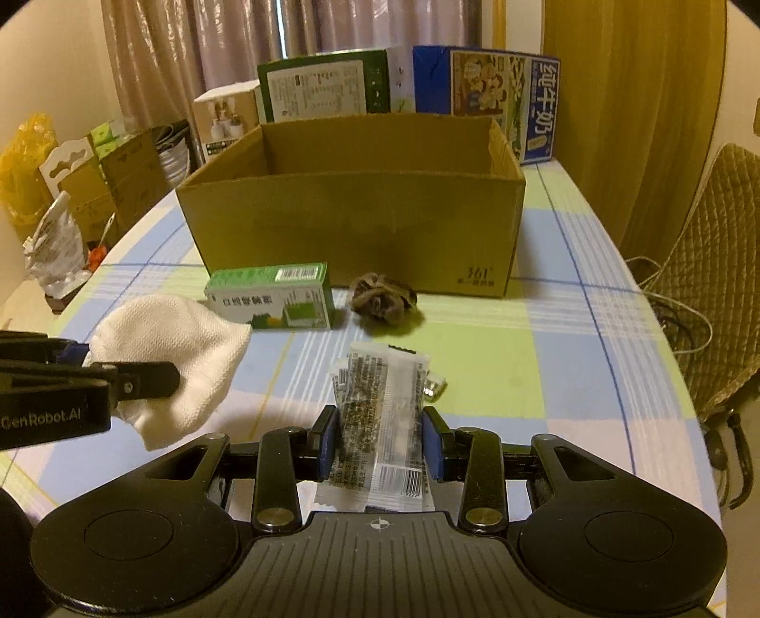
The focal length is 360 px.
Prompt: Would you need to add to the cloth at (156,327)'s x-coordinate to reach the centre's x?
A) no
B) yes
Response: B

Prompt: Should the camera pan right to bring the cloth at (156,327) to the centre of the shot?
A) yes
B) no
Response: B

